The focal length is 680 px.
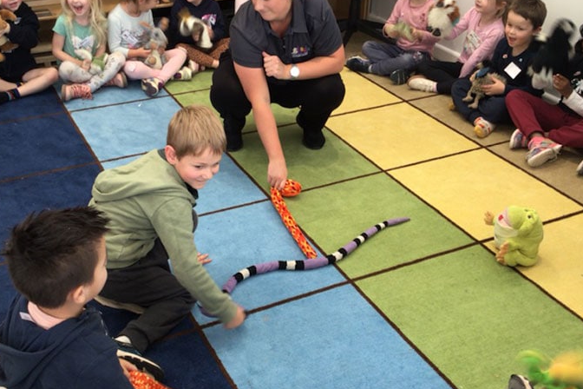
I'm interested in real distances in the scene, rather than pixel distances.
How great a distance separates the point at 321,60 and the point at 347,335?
4.65 feet

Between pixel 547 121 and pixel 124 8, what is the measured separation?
2.43 m

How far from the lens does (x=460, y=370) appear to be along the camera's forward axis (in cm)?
201

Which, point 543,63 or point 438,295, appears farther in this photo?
point 543,63

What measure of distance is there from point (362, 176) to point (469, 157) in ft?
1.87

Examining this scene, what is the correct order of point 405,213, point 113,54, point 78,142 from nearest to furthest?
point 405,213
point 78,142
point 113,54

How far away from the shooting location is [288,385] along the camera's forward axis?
6.39 feet

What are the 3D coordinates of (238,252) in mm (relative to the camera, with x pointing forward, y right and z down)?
(2513, -198, 214)

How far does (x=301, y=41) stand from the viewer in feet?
9.93

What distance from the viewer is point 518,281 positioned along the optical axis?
240 cm

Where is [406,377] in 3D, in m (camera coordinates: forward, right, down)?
(1.98, 0.33, 0.53)

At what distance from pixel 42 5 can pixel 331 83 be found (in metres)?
2.18

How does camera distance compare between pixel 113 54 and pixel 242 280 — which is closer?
pixel 242 280

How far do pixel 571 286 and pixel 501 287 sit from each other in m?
0.24

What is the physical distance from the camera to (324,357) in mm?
2049

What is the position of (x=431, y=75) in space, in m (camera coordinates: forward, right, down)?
(3.99, 0.82, -0.70)

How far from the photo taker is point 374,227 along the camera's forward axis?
2627mm

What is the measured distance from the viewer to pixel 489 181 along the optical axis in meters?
3.03

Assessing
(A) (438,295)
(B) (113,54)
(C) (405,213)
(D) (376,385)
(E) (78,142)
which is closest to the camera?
(D) (376,385)

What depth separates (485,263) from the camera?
8.14ft

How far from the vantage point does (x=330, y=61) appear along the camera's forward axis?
10.2 ft

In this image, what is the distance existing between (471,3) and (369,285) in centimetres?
241

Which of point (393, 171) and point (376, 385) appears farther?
point (393, 171)
